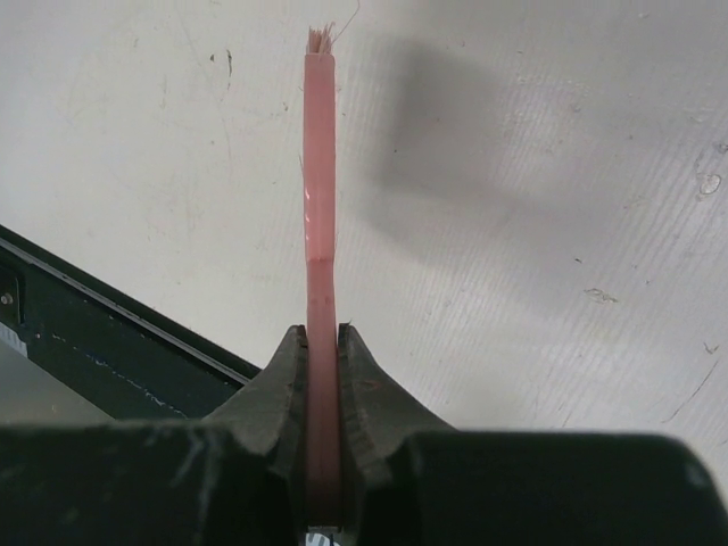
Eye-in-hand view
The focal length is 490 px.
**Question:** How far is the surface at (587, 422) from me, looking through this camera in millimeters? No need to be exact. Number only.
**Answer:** 318

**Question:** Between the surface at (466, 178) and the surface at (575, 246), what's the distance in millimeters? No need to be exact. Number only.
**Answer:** 74

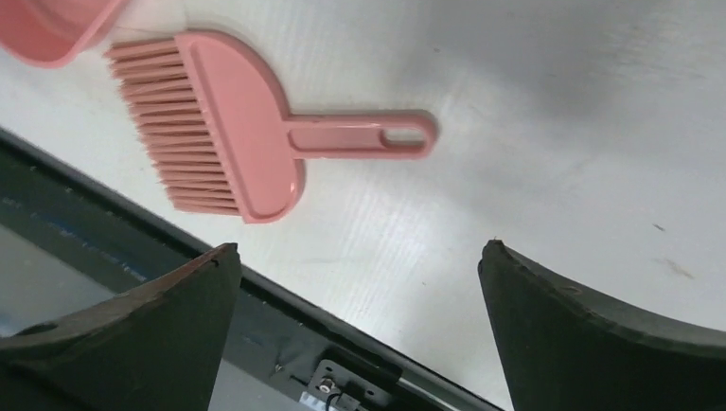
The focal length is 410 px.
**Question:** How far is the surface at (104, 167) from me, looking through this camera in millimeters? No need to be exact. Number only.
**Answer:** 315

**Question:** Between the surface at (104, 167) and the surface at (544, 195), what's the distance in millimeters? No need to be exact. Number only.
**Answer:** 315

